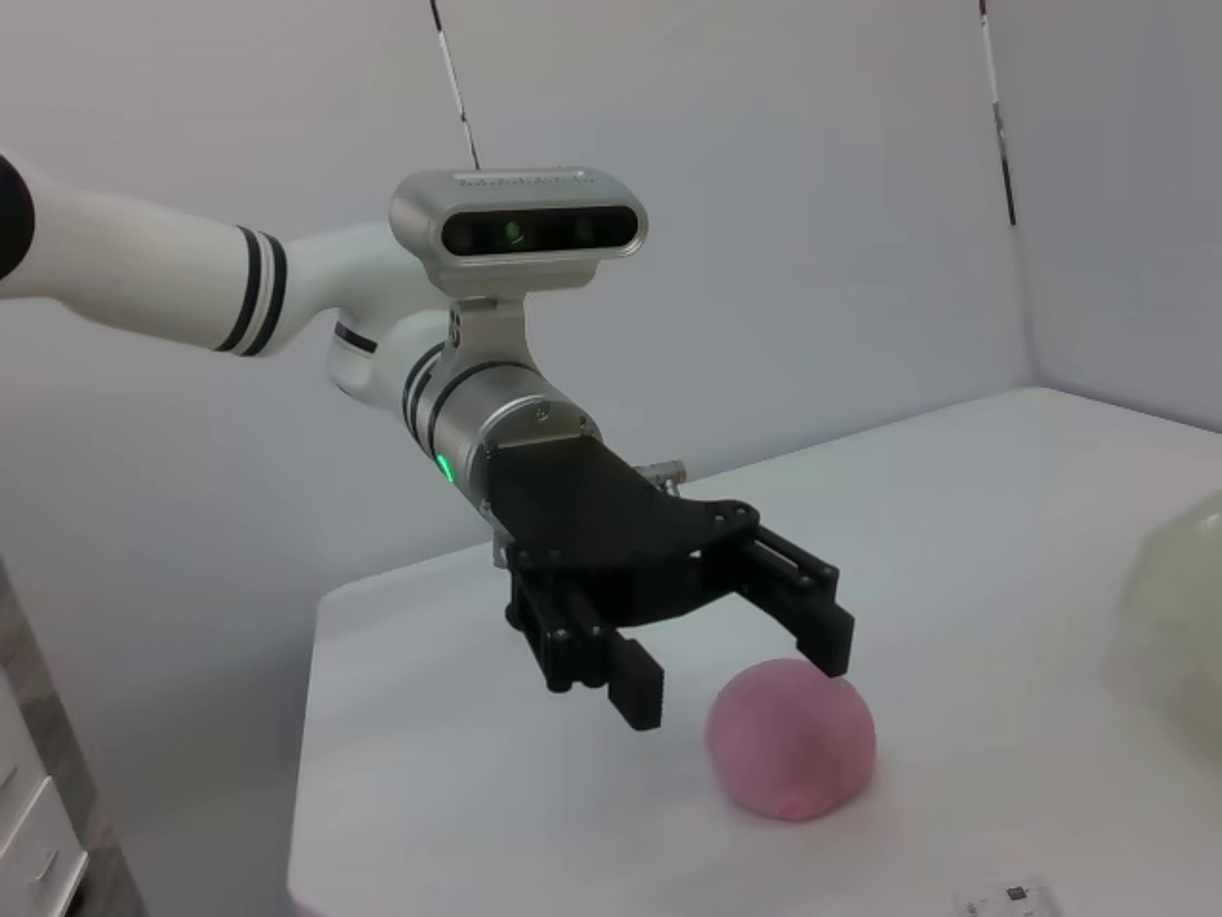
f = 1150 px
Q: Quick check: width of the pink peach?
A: 68 mm
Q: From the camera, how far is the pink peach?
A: 448 mm
